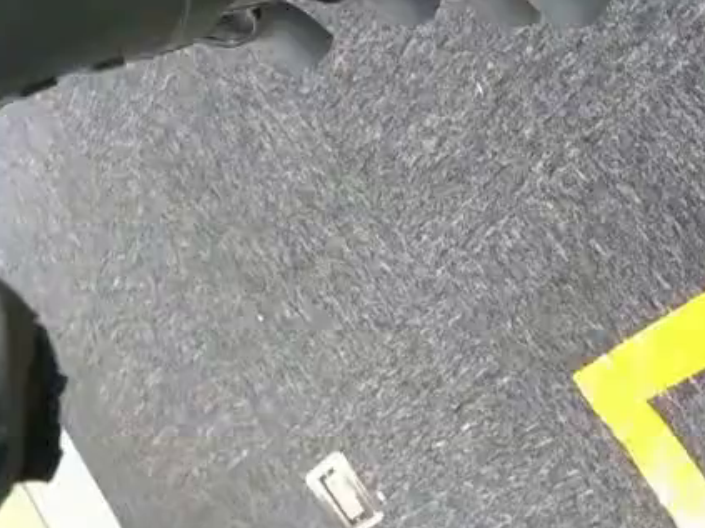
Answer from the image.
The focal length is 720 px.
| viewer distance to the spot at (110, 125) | 38.2 inches |
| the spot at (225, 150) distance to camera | 33.3 inches |
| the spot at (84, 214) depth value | 41.9 inches |
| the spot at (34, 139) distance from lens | 43.1 inches |
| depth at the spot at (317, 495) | 35.8 inches |
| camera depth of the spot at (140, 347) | 41.9 inches |
